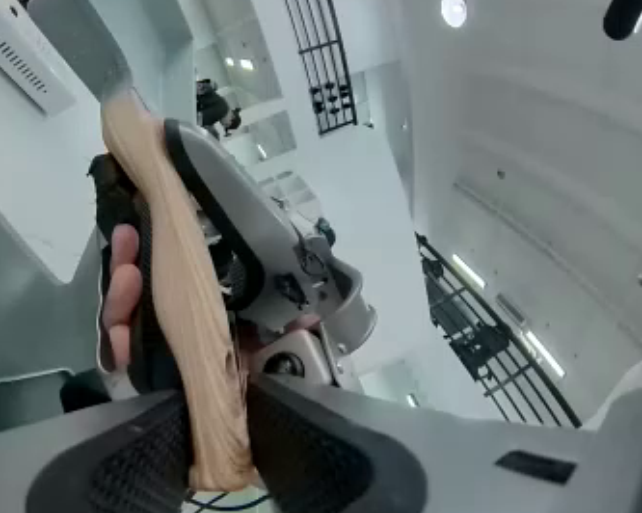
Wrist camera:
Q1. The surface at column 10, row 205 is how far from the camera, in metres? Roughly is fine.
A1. 0.25 metres

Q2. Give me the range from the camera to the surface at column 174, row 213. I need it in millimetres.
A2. 97 millimetres

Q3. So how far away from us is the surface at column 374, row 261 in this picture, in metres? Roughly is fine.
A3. 2.87 metres

